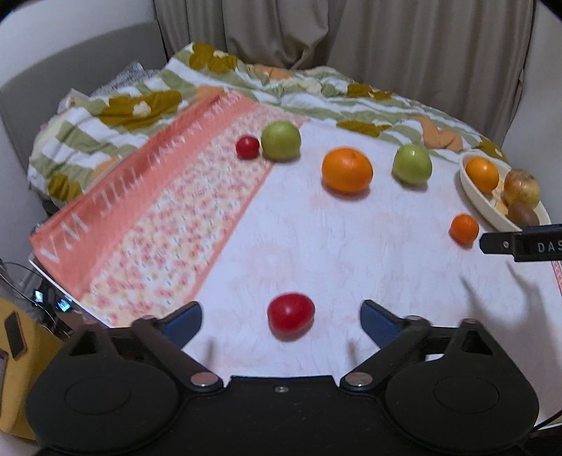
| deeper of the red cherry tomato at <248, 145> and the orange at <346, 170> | the red cherry tomato |
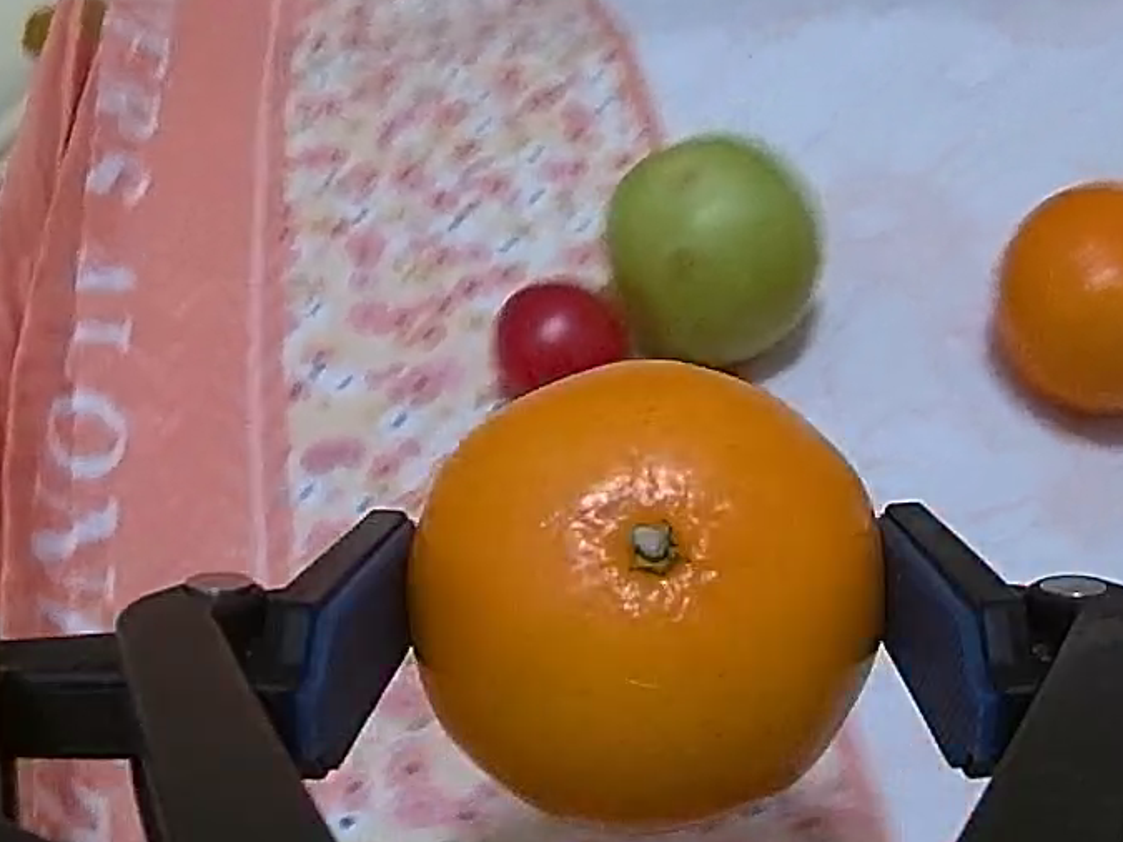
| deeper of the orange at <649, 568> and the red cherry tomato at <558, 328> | the red cherry tomato |
